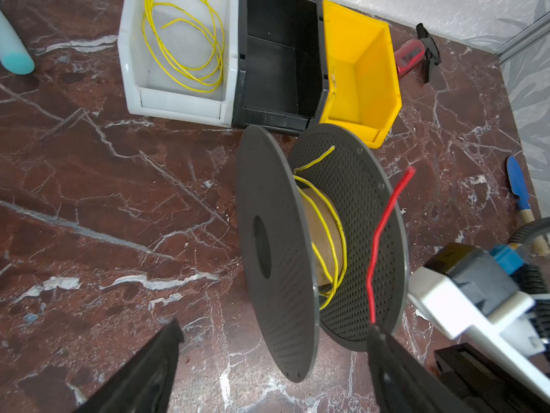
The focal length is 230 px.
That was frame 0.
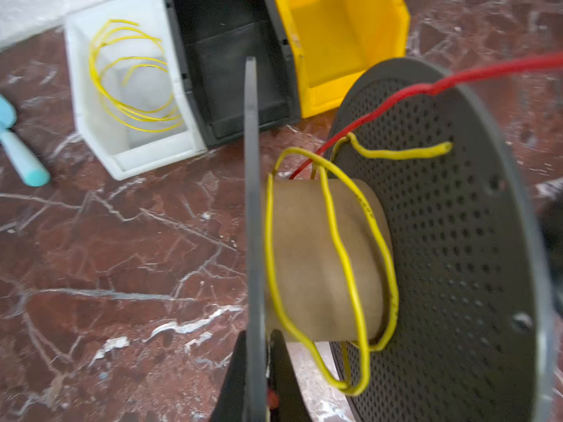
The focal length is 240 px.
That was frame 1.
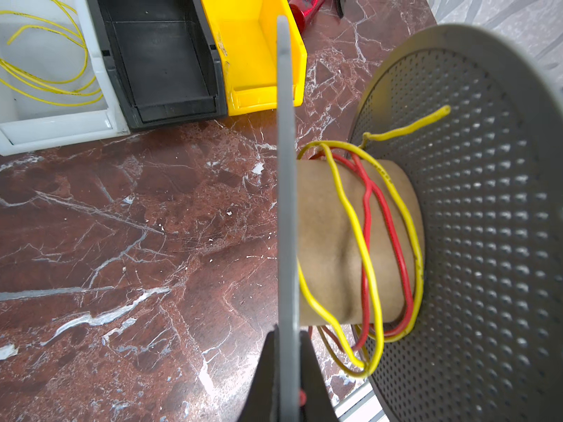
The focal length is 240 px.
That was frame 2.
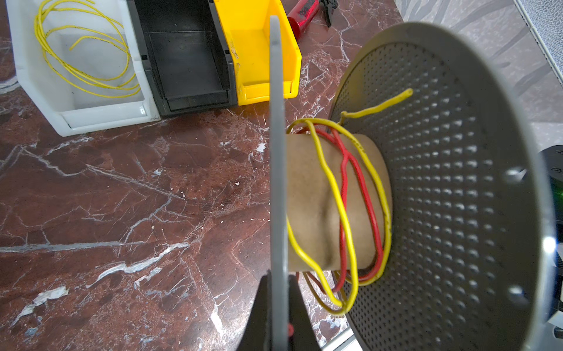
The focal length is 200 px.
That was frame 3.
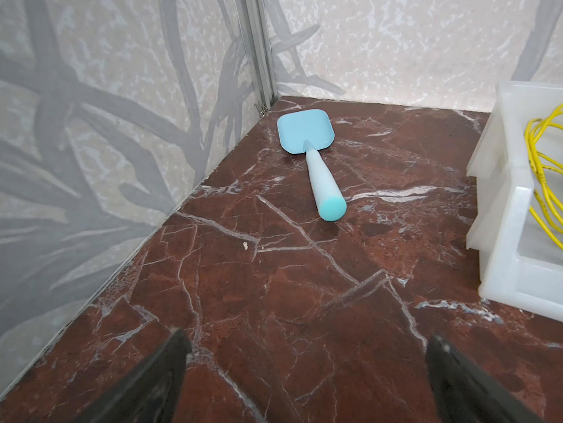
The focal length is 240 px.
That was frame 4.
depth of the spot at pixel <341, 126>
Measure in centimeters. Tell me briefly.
Depth: 34.3cm.
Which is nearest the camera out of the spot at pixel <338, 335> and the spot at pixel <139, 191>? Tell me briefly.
Closer: the spot at pixel <338, 335>
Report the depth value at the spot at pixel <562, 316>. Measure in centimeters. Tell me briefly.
It's 12.2cm away.
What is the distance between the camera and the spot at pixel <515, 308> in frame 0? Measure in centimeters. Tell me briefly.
12.4cm, roughly.
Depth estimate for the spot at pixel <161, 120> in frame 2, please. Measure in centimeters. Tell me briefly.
Approximately 30.1cm.
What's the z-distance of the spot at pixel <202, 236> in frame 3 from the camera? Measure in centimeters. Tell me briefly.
The depth is 31.0cm.
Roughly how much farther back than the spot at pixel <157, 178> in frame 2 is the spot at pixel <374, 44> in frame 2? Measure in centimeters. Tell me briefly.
The spot at pixel <374, 44> in frame 2 is farther by 16.9cm.
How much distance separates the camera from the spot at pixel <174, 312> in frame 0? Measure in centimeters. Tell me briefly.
Approximately 27.0cm.
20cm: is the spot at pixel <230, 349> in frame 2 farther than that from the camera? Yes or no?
Yes
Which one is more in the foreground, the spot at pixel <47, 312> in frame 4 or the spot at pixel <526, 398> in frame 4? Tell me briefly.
The spot at pixel <526, 398> in frame 4 is closer to the camera.
